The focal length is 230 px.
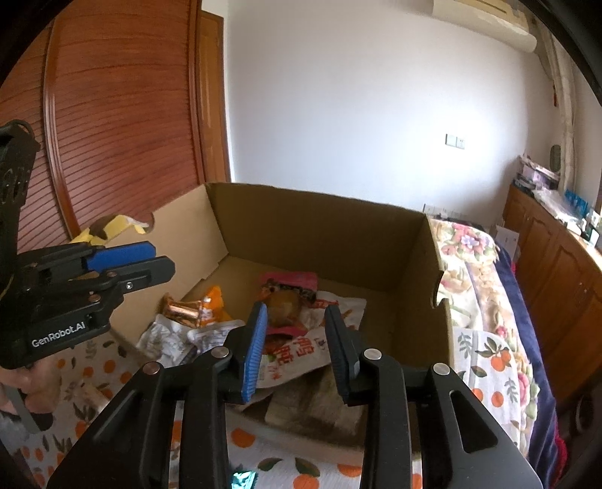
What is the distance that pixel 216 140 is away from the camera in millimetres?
1765

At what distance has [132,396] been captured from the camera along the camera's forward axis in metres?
0.050

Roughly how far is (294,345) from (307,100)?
1.850 meters

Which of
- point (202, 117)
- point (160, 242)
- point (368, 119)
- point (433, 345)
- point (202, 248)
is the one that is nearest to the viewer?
point (433, 345)

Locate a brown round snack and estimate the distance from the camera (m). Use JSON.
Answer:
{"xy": [282, 309], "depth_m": 0.241}

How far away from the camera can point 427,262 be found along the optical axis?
180 mm

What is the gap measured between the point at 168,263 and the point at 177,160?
0.963 meters

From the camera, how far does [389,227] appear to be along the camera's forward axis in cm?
24.6

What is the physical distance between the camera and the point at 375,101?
54.54 inches

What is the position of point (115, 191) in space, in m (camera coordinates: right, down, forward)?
(-0.648, -0.210, 0.635)

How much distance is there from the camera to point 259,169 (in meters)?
2.038

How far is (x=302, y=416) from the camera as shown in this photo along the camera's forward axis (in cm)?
16.2

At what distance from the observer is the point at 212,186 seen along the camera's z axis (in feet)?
1.044

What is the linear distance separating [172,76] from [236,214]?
2.956ft

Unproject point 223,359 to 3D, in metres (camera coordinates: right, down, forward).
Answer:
(-0.026, 0.040, 0.075)

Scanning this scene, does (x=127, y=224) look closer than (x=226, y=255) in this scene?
No

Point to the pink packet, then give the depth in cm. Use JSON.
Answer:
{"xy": [290, 282], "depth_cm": 28.4}

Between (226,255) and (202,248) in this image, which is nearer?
(202,248)

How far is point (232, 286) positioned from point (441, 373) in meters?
0.291
